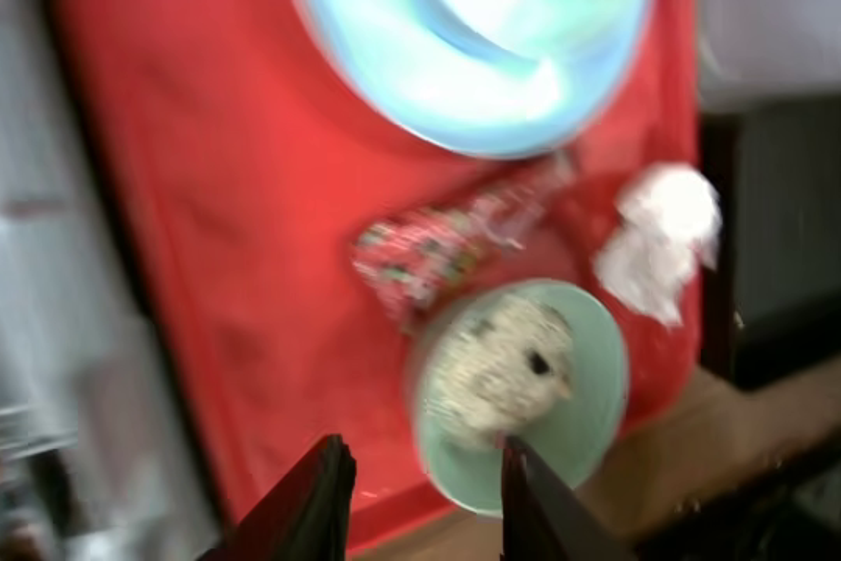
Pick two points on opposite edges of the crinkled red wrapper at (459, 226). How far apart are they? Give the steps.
Real size ~ 12.3 cm
Opposite edges: (374, 289), (559, 153)
Size in pixels = sqrt((559 - 374)**2 + (289 - 153)**2) = 230 px
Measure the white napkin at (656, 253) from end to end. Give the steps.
Real size ~ 8.5 cm
Opposite edges: (630, 309), (696, 170)
Size in pixels = sqrt((696 - 630)**2 + (309 - 170)**2) = 154 px
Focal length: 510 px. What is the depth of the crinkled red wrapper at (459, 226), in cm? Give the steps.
Distance from the camera = focal length * real size / size in pixels = 510 * 12.3 / 230 = 27.3 cm
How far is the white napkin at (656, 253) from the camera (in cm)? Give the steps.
Distance from the camera = focal length * real size / size in pixels = 510 * 8.5 / 154 = 28.1 cm
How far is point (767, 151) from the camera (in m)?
0.341
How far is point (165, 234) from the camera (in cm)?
20.6
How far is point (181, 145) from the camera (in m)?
0.207
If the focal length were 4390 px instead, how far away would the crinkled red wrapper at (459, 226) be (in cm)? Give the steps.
Distance from the camera = focal length * real size / size in pixels = 4390 * 12.3 / 230 = 234.8 cm
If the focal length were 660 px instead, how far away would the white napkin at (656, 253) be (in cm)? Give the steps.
Distance from the camera = focal length * real size / size in pixels = 660 * 8.5 / 154 = 36.4 cm
